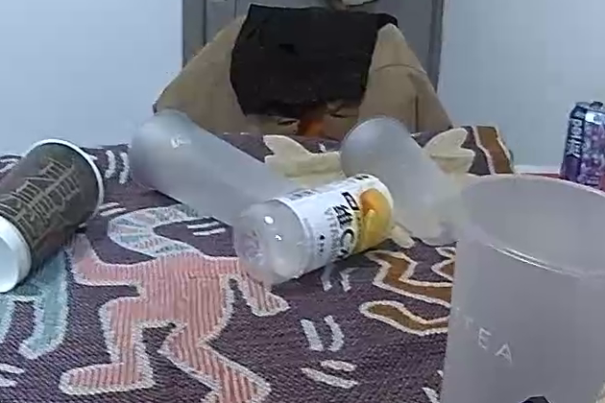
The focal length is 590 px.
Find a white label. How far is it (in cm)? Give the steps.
Pixel: (348, 217)
Edges: (331, 184), (354, 254)
Size in pixels = sqrt((354 - 331)**2 + (254 - 184)**2) = 74 px
Actual size ~ 5.9 cm
Distance = focal length * actual size / size in pixels = 590 * 5.9 / 74 = 47.0 cm
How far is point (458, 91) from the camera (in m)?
1.899
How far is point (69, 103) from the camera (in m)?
1.792
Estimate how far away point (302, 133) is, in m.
1.197
